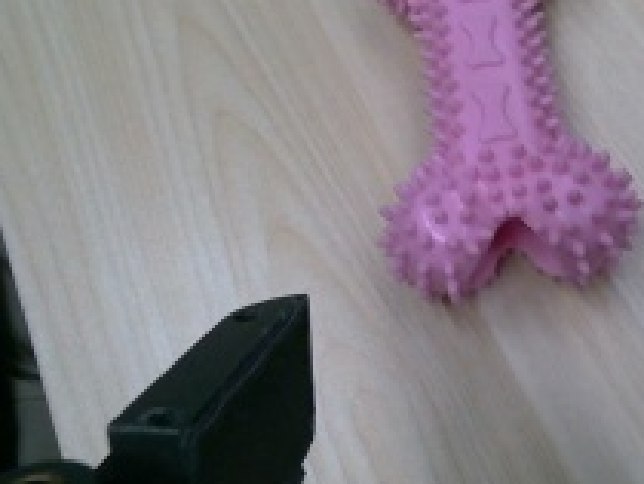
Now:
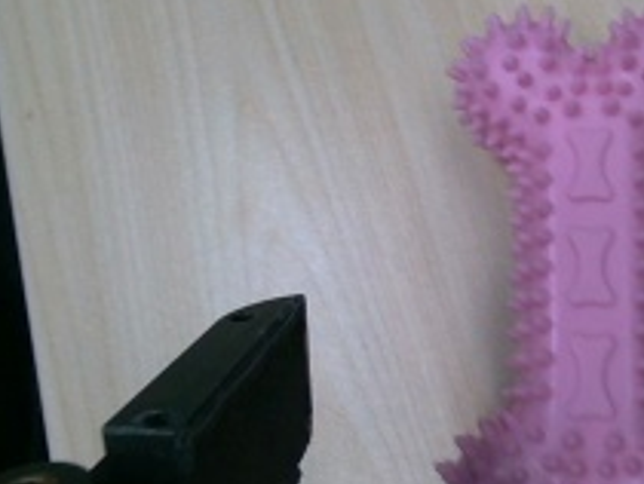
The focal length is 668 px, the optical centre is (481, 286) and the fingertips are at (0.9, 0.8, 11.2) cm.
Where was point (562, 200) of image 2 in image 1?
[454, 4]
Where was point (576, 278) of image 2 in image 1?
[473, 50]
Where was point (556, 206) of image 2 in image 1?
[450, 9]
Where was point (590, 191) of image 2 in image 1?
out of view
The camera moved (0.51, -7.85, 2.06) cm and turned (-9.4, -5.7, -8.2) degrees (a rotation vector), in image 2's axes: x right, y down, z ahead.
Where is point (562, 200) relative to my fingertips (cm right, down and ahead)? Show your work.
Match in image 1: (454, 4)
Lens distortion: small
Without the rotation = (454, 4) rotated by (9.4, 5.7, 8.2) degrees = (574, -133)
Parallax in y = -133 - 200 = -333 px
Pixels from centre = -133 - 286 = -419 px
Depth = (focal length × move down - pixels from centre × move ahead) / parallax = (668 × (-7.85) - (-419) × 2.06) / (-333) = (-5243.8 - (-863.14)) / (-333) = -4380.66 / (-333) = 13.2 cm
Right of the camera = (x - centre x) × depth / focal length = (562 - 481) × 13.2 / 668 = 1.6 cm
Down from the camera = (y - centre y) × depth / focal length = (200 - 286) × 13.2 / 668 = -1.7 cm
Offset = (right, down, depth) - fingertips = (1.6, -1.7, 13.2) - (0.9, 0.8, 11.2) = (0.7, -2.5, 2.0) cm
Would closing now pinch that exact spot? no
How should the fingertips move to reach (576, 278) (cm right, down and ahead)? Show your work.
Match in image 1: (473, 50)
Lens distortion: small
Without the rotation = (473, 50) rotated by (9.4, 5.7, 8.2) degrees = (586, -78)
Parallax in y = -78 - 278 = -356 px
Pixels from centre = -78 - 286 = -364 px
Depth = (focal length × move down - pixels from centre × move ahead) / parallax = (668 × (-7.85) - (-364) × 2.06) / (-356) = (-5243.8 - (-749.84)) / (-356) = -4493.96 / (-356) = 12.6 cm
Right of the camera = (x - centre x) × depth / focal length = (576 - 481) × 12.6 / 668 = 1.8 cm
Down from the camera = (y - centre y) × depth / focal length = (278 - 286) × 12.6 / 668 = -0.2 cm
Offset = (right, down, depth) - fingertips = (1.8, -0.2, 12.6) - (0.9, 0.8, 11.2) = (0.9, -1.0, 1.4) cm
Would closing now pinch that exact spot? no
